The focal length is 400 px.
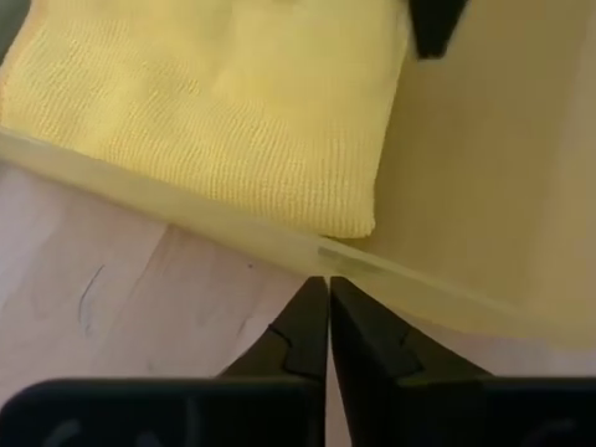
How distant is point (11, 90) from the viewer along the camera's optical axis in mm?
163

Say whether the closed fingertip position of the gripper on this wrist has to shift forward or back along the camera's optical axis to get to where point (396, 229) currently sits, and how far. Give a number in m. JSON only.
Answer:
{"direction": "forward", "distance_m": 0.039}

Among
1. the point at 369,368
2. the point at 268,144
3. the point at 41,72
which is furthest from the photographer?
the point at 41,72

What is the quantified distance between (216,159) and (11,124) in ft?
0.30

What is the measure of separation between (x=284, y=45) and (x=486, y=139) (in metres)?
0.09

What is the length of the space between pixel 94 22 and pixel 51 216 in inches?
3.38

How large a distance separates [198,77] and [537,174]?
134mm

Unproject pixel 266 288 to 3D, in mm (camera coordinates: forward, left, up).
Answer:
(148, 12, -24)

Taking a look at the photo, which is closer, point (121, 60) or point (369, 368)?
point (369, 368)

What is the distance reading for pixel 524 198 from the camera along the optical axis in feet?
0.48

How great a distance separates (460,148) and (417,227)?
3.7 centimetres

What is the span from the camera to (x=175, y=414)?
3.5cm

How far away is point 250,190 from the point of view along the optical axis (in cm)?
13.9

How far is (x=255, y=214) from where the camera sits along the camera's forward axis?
0.14 meters

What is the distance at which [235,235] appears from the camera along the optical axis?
0.15m

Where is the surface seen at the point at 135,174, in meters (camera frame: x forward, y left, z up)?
(0.149, 0.061, 0.018)

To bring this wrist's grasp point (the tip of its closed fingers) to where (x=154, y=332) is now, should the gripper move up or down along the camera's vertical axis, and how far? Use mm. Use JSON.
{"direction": "down", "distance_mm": 20}

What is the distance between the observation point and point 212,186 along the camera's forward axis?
0.14 metres

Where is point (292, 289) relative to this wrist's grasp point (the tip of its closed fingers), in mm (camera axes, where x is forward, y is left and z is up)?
(37, 10, -4)

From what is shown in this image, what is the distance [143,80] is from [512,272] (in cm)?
15.7

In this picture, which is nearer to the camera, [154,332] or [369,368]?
[369,368]

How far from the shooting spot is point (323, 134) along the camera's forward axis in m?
0.14

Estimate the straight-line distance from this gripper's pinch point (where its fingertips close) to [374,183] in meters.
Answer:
0.05

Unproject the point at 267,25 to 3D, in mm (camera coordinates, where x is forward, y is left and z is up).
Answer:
(159, 12, 78)

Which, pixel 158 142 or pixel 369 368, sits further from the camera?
pixel 158 142

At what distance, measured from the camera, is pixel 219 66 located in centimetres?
16.0

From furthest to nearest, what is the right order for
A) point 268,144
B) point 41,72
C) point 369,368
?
1. point 41,72
2. point 268,144
3. point 369,368
